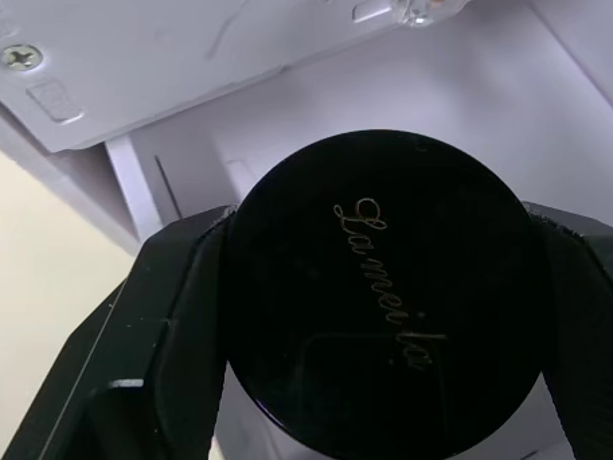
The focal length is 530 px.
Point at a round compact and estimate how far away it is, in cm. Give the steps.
Position in the image: (387, 303)
Opposite edges: (222, 304), (548, 294)
Apparent size = √((548 - 222)² + (304 - 294)²) = 326 px
Actual size ≈ 4.9 cm
Distance = focal length × actual size / apparent size = 530 × 4.9 / 326 = 8.0 cm
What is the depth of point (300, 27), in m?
0.104
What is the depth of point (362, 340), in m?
0.077
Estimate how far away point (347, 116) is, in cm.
15.1
